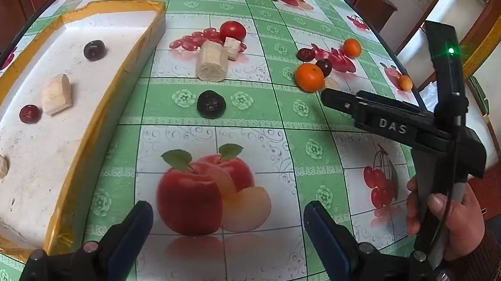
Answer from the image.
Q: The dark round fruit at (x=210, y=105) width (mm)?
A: 26 millimeters
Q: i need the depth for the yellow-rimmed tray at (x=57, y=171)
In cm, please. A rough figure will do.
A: 14 centimeters
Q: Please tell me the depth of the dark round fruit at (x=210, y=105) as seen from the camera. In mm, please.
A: 182 millimeters
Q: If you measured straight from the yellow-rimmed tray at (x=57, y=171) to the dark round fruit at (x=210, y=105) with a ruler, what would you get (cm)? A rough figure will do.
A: 15 centimeters
